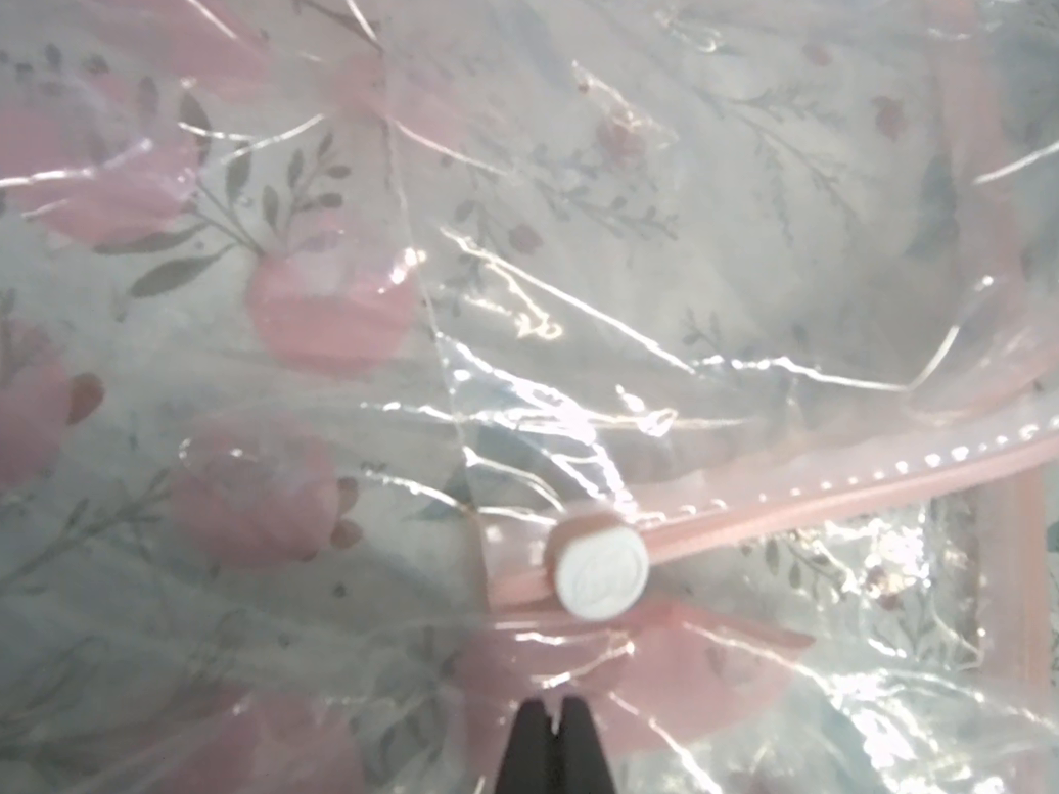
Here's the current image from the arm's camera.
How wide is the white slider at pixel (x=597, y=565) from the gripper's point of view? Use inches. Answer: 0.7 in
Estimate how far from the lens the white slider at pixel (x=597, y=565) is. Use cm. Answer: 11.2 cm
